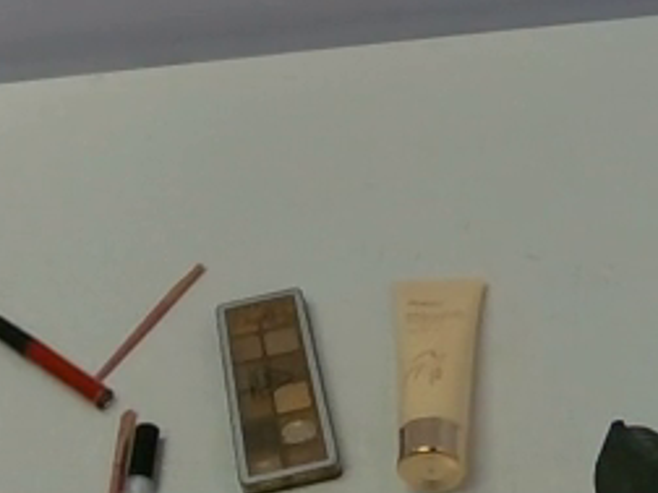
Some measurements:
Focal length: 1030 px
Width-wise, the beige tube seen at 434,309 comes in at 0.035 meters.
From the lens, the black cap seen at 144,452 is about 0.537 meters away.
